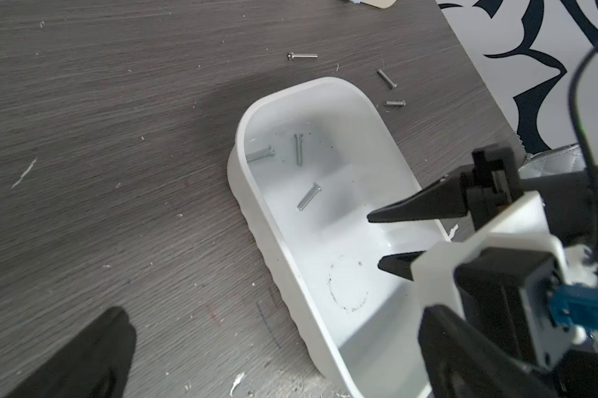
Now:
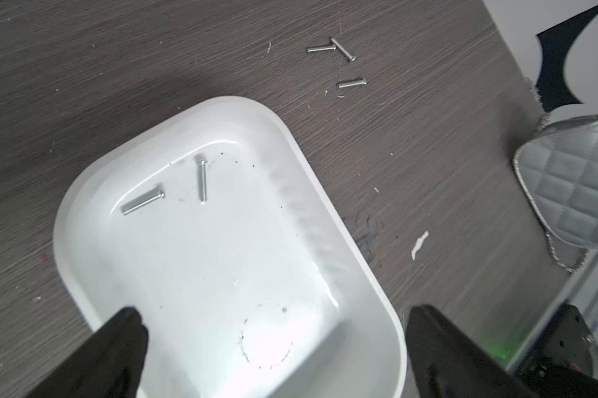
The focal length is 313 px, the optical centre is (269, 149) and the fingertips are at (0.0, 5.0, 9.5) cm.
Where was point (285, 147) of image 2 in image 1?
[370, 123]
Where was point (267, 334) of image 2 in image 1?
[348, 280]
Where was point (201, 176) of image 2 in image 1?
[297, 146]
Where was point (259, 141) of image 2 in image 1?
[346, 121]
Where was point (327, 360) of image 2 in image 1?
[394, 313]
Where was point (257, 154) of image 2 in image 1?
[338, 135]
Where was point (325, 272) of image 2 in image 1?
[390, 240]
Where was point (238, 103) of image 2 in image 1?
[340, 84]
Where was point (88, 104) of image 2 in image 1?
[219, 80]
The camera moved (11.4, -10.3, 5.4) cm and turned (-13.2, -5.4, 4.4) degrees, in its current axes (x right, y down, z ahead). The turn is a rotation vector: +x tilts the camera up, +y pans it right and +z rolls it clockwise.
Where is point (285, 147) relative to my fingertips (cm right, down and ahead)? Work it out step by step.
Match in image 1: (370, 123)
Lens distortion: small
Corrected for the turn = (370, 123) rotated by (13.2, 5.4, -4.4) degrees = (405, 35)
Parallax in x = 405 - 285 = 120 px
Pixels from centre = 405 - 269 = 136 px
Depth = (focal length * move right - pixels from centre * move ahead) / parallax = (313 * 11.4 - 136 * 5.4) / 120 = (3568.2 - 734.4) / 120 = 2833.8 / 120 = 23.6 cm
Right of the camera = (x - centre x) * depth / focal length = (285 - 269) * 23.6 / 313 = 1.2 cm
Down from the camera = (y - centre y) * depth / focal length = (147 - 149) * 23.6 / 313 = -0.2 cm
Offset = (right, down, depth) - fingertips = (1.2, -0.2, 23.6) - (0.0, 5.0, 9.5) = (1.2, -5.2, 14.1) cm
Between the fingers? no
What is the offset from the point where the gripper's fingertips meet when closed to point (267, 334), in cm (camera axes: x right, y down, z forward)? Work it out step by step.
Match in image 1: (348, 280)
Lens distortion: small
Corrected for the turn = (348, 280) rotated by (13.2, 5.4, -4.4) degrees = (381, 197)
Parallax in y = 197 - 334 = -137 px
Pixels from centre = 197 - 149 = 48 px
Depth = (focal length * move down - pixels from centre * move ahead) / parallax = (313 * (-10.3) - 48 * 5.4) / (-137) = (-3223.9 - 259.2) / (-137) = -3483.1 / (-137) = 25.4 cm
Right of the camera ~ -0.2 cm
Down from the camera ~ 14.1 cm
Offset = (right, down, depth) - fingertips = (-0.2, 14.1, 25.4) - (0.0, 5.0, 9.5) = (-0.2, 9.1, 15.9) cm
Between the fingers? no
